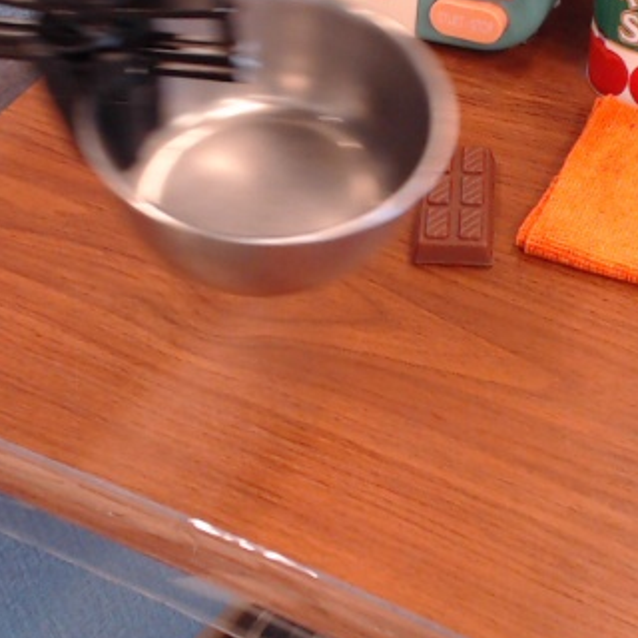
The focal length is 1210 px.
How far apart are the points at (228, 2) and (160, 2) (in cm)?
2.1
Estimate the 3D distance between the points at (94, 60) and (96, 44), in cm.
0.6
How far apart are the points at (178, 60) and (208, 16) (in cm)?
2.4
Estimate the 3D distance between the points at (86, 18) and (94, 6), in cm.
0.4
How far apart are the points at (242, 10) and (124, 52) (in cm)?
4.7
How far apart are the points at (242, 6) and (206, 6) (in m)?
0.011
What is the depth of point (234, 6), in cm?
36.2
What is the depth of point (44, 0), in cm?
36.9
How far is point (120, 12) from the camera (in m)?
0.365
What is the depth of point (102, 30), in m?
0.392
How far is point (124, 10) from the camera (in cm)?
36.5
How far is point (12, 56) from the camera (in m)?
0.398
